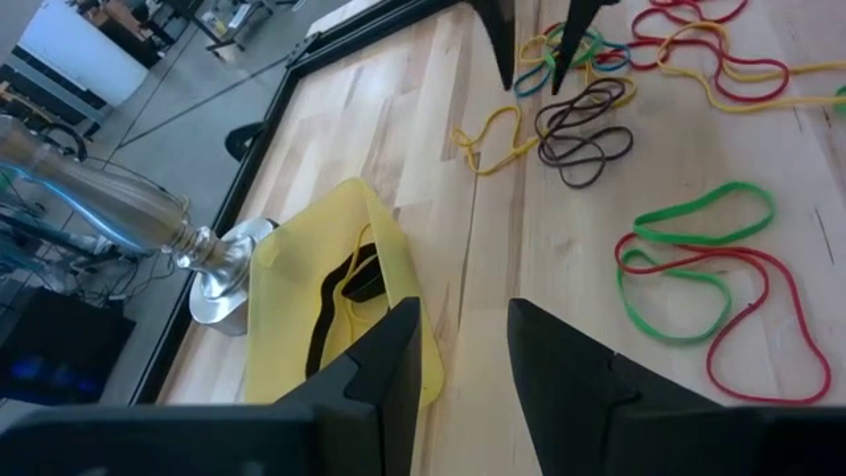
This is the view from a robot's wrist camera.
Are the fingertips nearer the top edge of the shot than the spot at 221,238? No.
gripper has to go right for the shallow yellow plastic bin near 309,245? no
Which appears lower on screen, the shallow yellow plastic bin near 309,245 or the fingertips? In the picture, the fingertips appear lower than the shallow yellow plastic bin near 309,245.
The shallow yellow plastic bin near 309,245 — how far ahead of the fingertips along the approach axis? Looking down the gripper's axis, the fingertips are behind the shallow yellow plastic bin near 309,245 by 10.7 inches.
